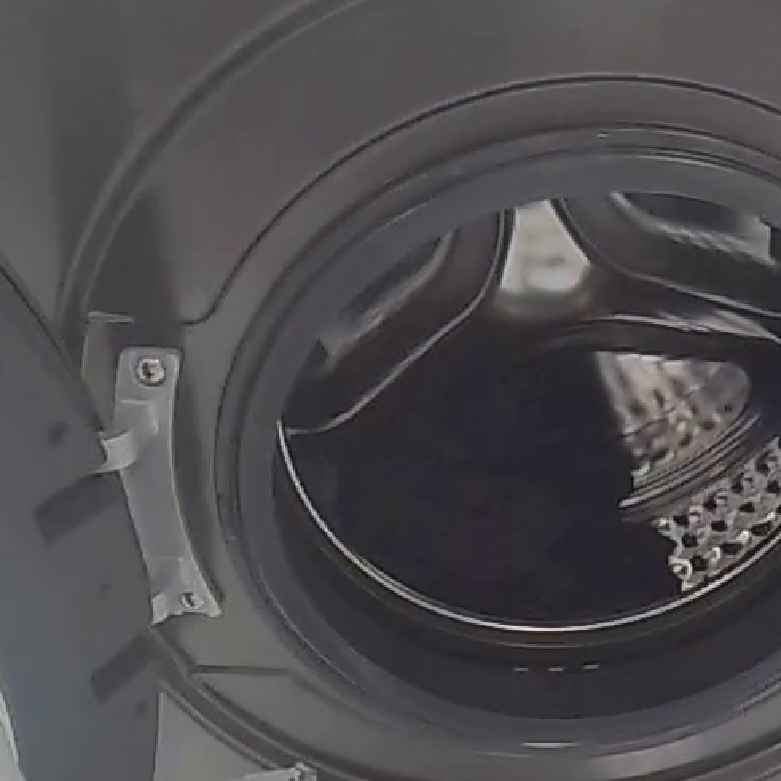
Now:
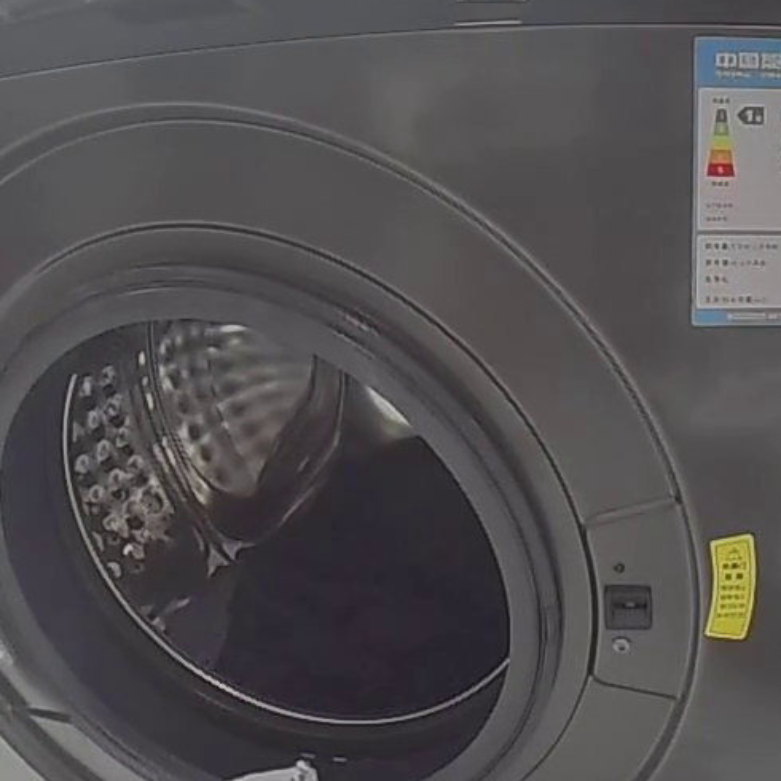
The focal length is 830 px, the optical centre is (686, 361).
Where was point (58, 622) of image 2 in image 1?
[294, 555]
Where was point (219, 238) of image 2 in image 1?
[747, 110]
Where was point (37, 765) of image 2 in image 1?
[217, 730]
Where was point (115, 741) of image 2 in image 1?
[358, 690]
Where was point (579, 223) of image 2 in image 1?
out of view
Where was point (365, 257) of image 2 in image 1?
out of view
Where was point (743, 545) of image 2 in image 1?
out of view
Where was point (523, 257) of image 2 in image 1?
out of view
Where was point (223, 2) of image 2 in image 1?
out of view
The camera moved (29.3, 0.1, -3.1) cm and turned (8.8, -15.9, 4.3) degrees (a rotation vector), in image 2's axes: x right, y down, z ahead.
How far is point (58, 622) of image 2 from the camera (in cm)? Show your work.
Same point in image 1: (294, 555)
Lens distortion: too large to triangulate
Estimated depth ~ 39.4 cm
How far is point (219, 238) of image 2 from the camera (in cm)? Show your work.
Same point in image 1: (747, 110)
Lens distortion: too large to triangulate
Estimated depth ~ 31.8 cm
